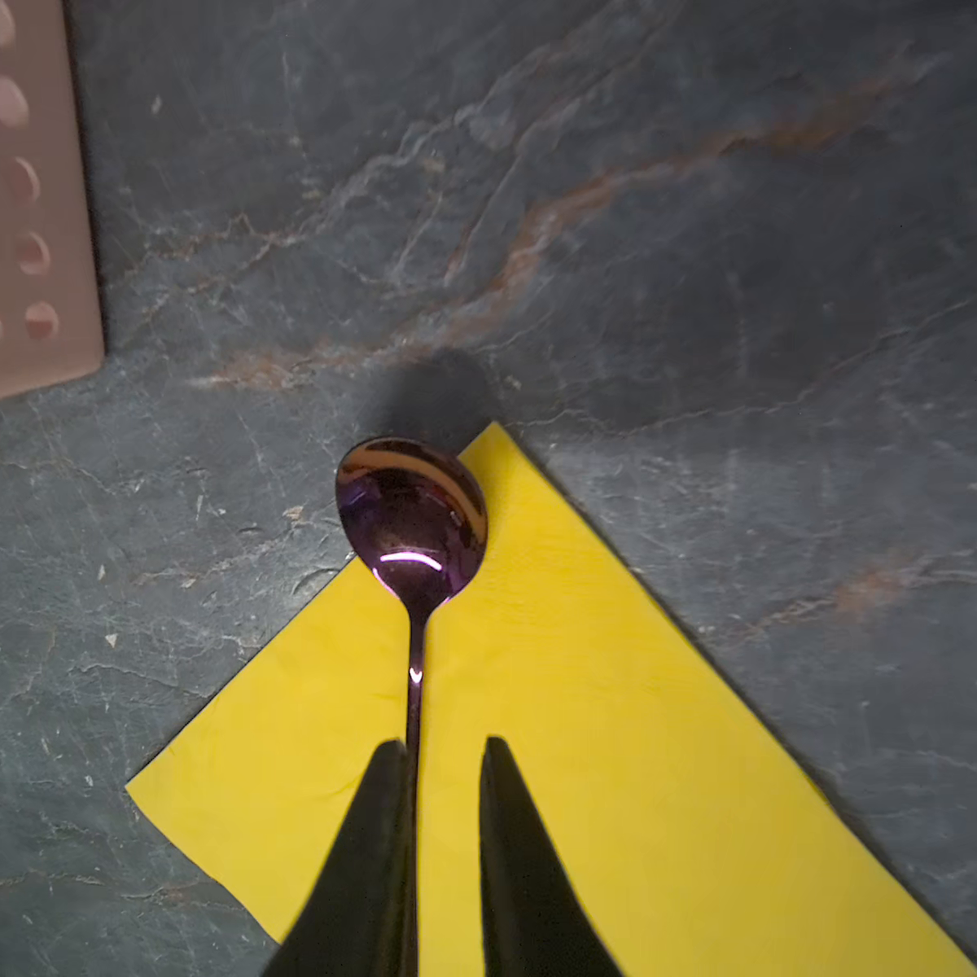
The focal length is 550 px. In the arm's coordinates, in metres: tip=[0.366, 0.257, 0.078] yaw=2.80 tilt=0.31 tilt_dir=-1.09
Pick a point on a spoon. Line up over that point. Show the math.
Spoon: at (412, 503)
Going straight down, the gripper lands at: (489, 598)
Gap right in the picture ≈ -0.015 m
Gap up in the picture ≈ 0.034 m
Picture right, in the arm's axes = (cos(yaw), sin(yaw)) = (cos(2.80), sin(2.80)) = (-0.942, 0.335)
Picture up, in the arm's axes = (-sin(yaw), cos(yaw)) = (-0.335, -0.942)
Move = gap right · picture right + gap up · picture up = -0.015 · (-0.942, 0.335) + 0.034 · (-0.335, -0.942) = (0.003, -0.037) m
New position = tip + move = (0.366, 0.257) + (0.003, -0.037) = (0.369, 0.220) m
Distance to move = √(0.003² + (-0.037)²) = 0.037 m
Lined up to begin with (within 0.02 m)? 0.037 ≥ 0.02, so no
